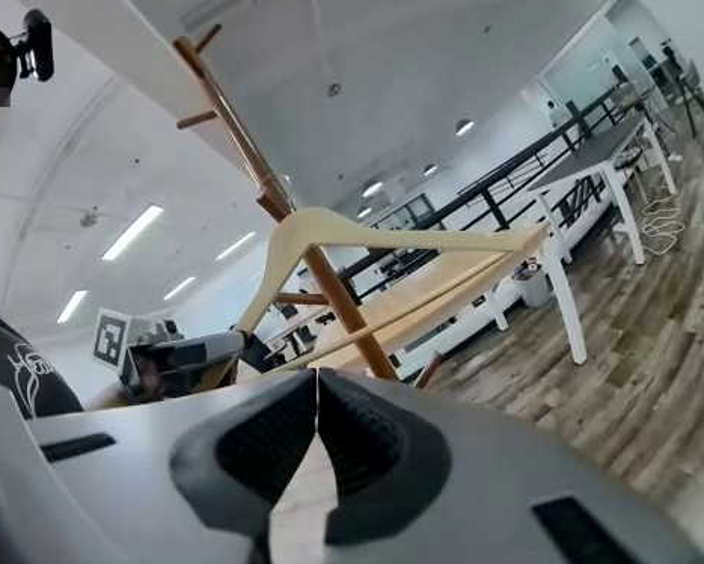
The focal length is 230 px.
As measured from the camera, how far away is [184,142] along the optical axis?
209.2 centimetres

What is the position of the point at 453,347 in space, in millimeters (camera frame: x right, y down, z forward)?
(769, 503, 1689)

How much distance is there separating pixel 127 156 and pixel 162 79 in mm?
2202

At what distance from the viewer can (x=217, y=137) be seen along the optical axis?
1.061 m

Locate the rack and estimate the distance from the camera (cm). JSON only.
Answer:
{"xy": [275, 192], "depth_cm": 30.9}

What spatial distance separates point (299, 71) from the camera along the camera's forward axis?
1994 mm

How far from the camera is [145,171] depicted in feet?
6.659

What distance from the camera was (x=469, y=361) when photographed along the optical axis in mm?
1533

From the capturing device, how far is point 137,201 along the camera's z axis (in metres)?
2.333

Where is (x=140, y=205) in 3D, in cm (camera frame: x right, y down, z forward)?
(-314.2, -108.1, 244.4)

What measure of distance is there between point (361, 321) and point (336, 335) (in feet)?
3.038

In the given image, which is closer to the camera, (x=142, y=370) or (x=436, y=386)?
(x=142, y=370)

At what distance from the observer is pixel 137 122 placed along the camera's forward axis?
4.621 ft

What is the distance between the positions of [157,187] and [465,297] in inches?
150.99

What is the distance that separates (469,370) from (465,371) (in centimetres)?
3.3

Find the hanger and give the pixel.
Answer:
[353,236]

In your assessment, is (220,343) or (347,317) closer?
(220,343)

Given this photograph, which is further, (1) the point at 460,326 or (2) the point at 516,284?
(1) the point at 460,326

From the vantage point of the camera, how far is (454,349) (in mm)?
1694
